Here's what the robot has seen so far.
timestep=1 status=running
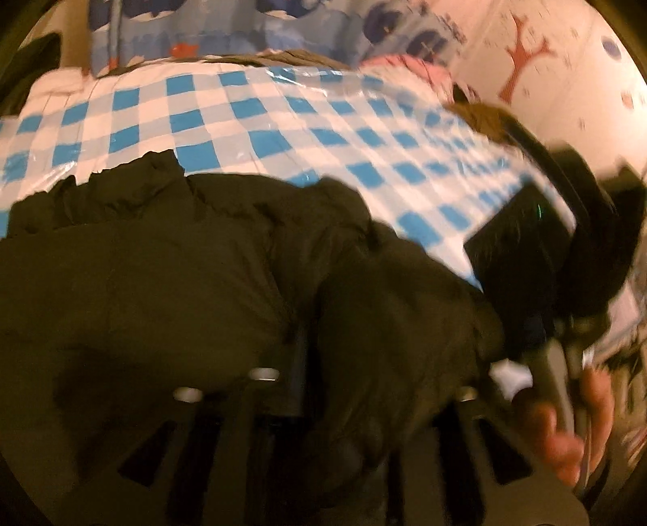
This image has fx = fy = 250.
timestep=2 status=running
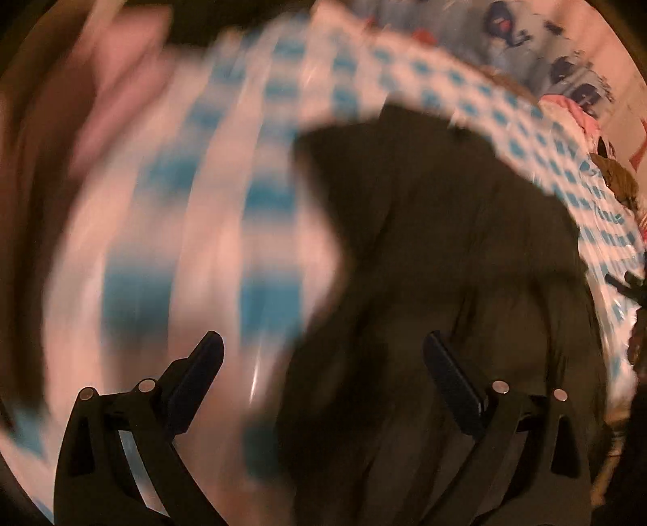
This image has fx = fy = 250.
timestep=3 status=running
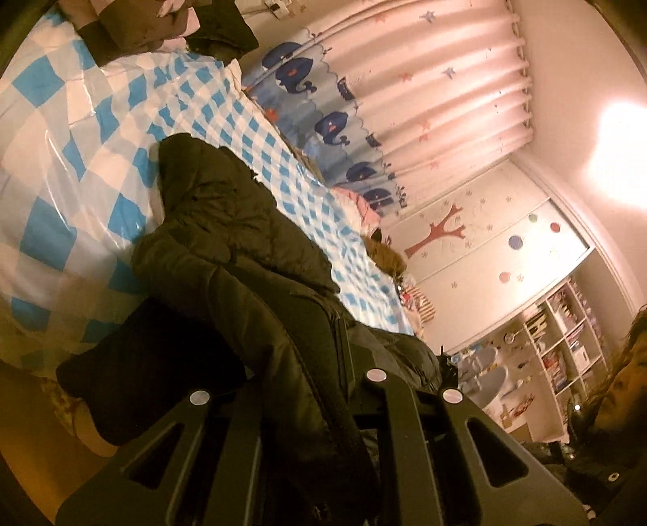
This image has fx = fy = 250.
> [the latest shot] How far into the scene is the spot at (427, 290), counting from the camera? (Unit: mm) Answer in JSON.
{"estimate_mm": 1999}
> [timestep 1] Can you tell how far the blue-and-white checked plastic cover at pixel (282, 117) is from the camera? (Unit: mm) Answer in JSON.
{"estimate_mm": 385}
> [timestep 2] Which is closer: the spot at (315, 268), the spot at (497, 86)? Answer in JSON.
{"estimate": "spot at (315, 268)"}
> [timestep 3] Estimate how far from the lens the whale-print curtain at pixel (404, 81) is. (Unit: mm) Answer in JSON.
{"estimate_mm": 1177}
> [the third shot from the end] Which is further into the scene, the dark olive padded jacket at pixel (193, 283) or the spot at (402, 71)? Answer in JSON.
{"estimate": "spot at (402, 71)"}
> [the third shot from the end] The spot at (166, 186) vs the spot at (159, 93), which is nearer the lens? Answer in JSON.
{"estimate": "spot at (166, 186)"}
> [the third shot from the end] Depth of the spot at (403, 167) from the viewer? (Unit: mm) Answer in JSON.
{"estimate_mm": 417}
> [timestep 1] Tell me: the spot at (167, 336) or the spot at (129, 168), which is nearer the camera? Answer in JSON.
{"estimate": "spot at (167, 336)"}
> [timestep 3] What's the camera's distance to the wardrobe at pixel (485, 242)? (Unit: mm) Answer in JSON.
{"estimate_mm": 1869}
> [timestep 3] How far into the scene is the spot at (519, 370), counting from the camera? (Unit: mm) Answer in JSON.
{"estimate_mm": 1671}
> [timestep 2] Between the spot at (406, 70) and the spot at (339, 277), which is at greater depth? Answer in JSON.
{"estimate": "spot at (406, 70)"}
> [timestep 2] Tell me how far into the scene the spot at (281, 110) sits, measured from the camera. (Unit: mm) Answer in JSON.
{"estimate_mm": 301}
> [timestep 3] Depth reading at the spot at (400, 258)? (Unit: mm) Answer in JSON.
{"estimate_mm": 2018}
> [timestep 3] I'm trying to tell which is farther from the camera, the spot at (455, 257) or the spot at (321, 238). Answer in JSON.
{"estimate": "spot at (455, 257)"}
